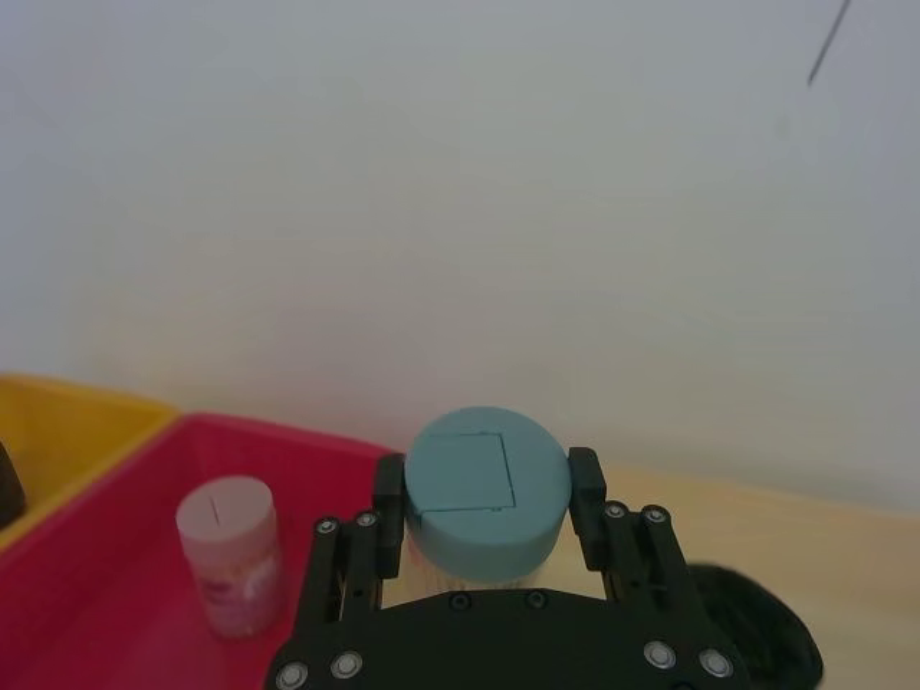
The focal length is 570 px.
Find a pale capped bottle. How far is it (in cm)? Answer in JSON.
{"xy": [229, 555], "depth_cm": 29.5}
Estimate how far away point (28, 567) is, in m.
0.298
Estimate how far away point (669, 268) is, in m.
0.365
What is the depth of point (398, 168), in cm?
38.1
